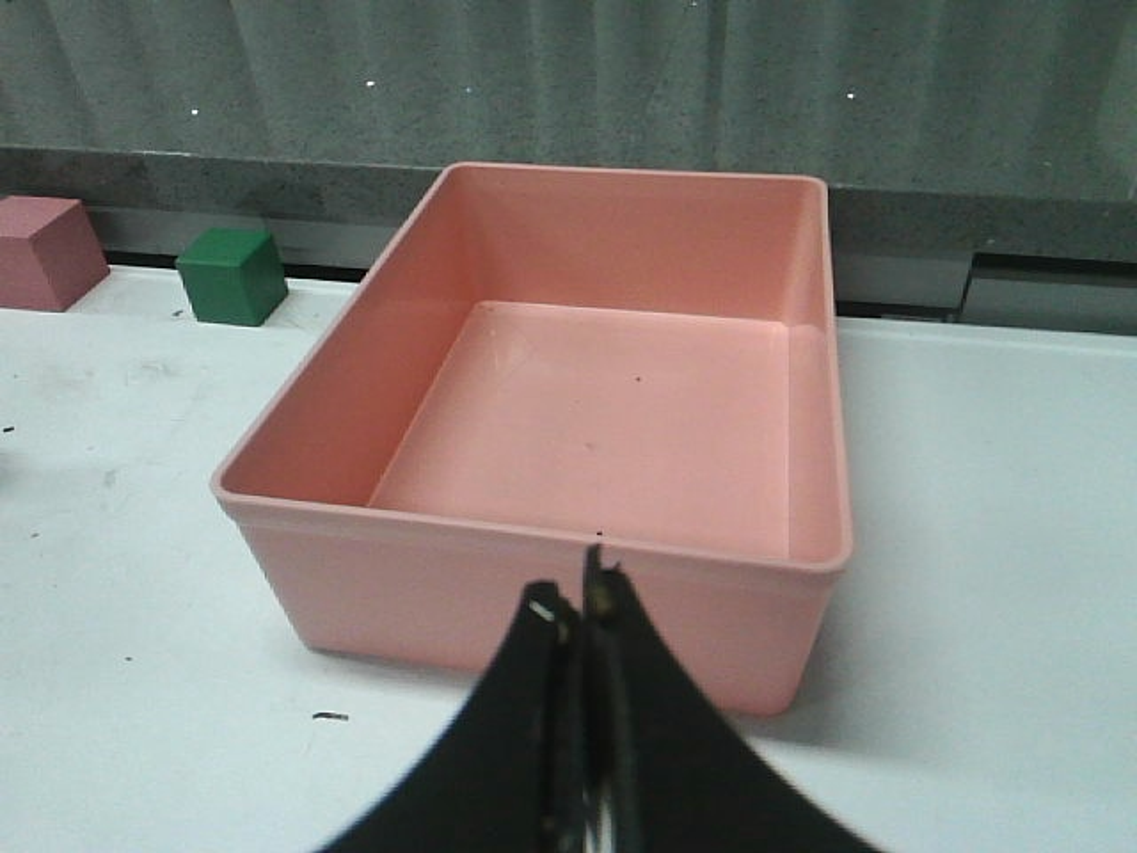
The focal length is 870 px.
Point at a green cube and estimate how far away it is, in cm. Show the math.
Position in the image: (231, 267)
Opposite edges: (217, 227), (246, 324)
Apparent span = √((246 - 217)² + (324 - 227)²) = 101 px
Physical span ≈ 7.4 cm
Distance = focal length × physical span / apparent span = 870 × 7.4 / 101 = 63.7 cm
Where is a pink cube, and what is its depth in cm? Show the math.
Position in the image: (54, 262)
Opposite edges: (55, 199), (55, 310)
Apparent span = 310 - 199 = 111 px
Physical span ≈ 8.0 cm
Distance = focal length × physical span / apparent span = 870 × 8.0 / 111 = 62.7 cm
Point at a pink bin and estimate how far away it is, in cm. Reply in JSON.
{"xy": [581, 356], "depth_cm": 56.9}
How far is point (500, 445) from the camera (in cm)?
50.2
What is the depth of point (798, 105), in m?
0.653
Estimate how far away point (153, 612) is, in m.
0.423
